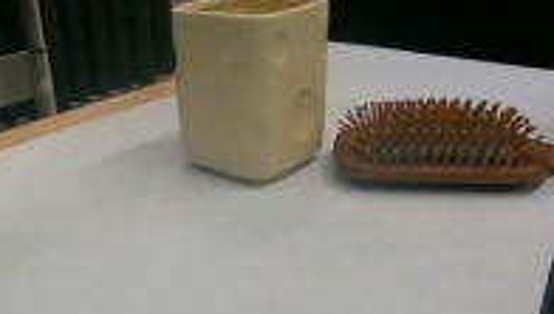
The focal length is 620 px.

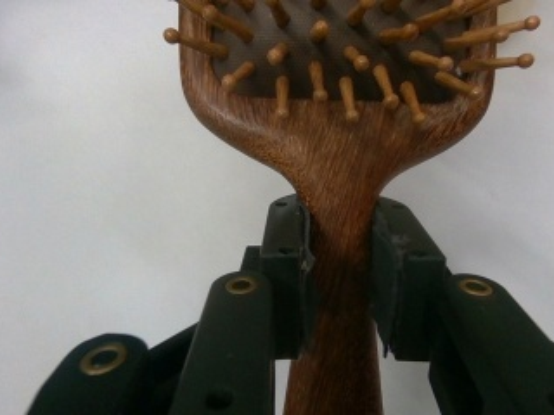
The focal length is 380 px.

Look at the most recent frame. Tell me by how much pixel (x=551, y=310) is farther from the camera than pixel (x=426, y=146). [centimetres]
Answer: Just about 7.6 centimetres.
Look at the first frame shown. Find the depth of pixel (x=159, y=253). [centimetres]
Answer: About 32.7 centimetres from the camera.
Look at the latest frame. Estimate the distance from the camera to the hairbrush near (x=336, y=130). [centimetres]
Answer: Its depth is about 8.3 centimetres.
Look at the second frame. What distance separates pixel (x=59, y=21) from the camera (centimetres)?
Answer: 29.1 centimetres.
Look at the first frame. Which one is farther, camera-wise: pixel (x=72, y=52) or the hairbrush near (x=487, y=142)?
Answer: That's pixel (x=72, y=52).
